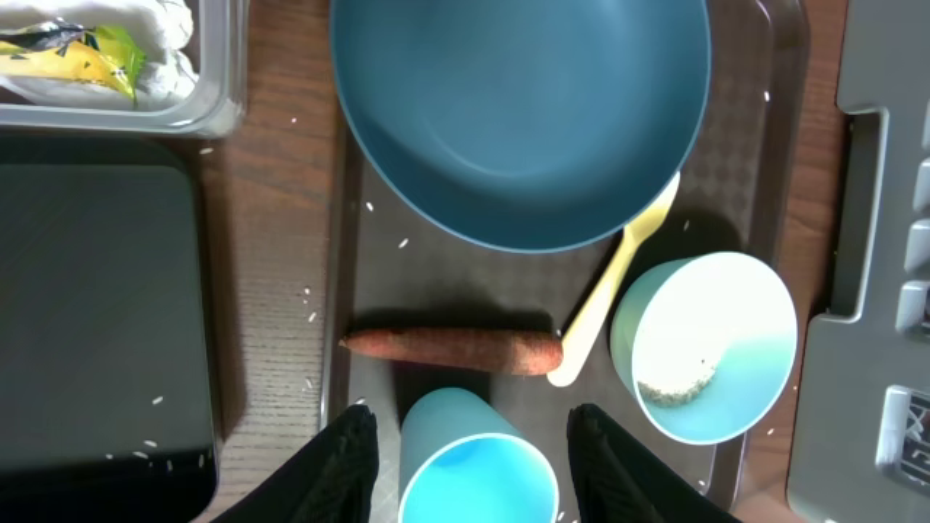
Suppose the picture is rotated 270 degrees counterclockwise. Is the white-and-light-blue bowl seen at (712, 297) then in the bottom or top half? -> bottom
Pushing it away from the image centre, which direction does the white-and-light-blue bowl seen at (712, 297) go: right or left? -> right
